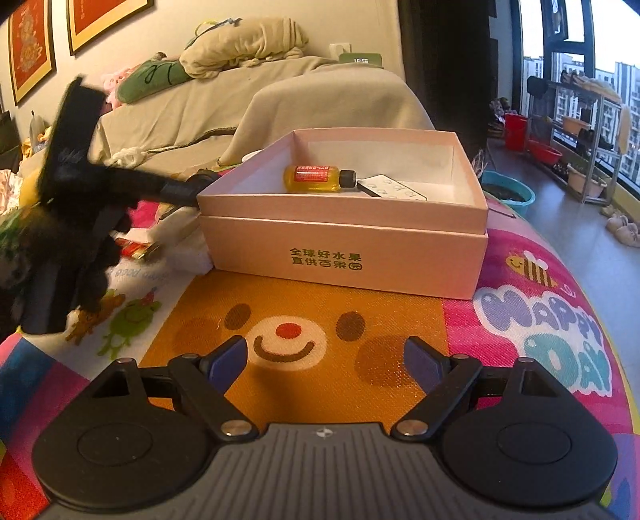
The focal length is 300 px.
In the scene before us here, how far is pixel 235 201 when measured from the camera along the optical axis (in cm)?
19.4

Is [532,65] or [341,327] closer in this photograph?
[341,327]

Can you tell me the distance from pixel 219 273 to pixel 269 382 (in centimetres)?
11.6

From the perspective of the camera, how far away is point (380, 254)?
0.183 m

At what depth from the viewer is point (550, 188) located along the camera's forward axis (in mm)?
1624

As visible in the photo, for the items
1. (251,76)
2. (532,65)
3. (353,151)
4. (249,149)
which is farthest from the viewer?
(532,65)

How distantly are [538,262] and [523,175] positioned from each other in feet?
7.079

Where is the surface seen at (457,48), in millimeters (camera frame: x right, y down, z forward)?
(391, -649, 630)

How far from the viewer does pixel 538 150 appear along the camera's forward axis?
1962mm

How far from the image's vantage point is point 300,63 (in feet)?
2.893

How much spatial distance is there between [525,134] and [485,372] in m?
3.005

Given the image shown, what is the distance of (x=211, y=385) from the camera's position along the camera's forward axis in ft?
0.235

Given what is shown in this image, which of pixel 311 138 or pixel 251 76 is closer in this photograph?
pixel 311 138

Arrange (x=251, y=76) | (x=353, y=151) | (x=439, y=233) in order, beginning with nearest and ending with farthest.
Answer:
(x=439, y=233)
(x=353, y=151)
(x=251, y=76)

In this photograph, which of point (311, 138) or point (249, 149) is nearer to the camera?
point (311, 138)

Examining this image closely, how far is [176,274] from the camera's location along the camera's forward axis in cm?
24.2

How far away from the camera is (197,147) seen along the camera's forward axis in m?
0.910

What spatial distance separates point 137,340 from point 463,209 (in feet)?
0.766

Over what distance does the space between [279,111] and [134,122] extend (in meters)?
1.085

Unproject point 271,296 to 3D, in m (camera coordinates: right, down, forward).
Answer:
(-0.038, 0.019, 0.211)

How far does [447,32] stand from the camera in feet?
1.934

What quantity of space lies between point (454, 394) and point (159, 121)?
1.376 m

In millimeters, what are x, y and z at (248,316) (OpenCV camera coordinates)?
(-52, 32, 197)
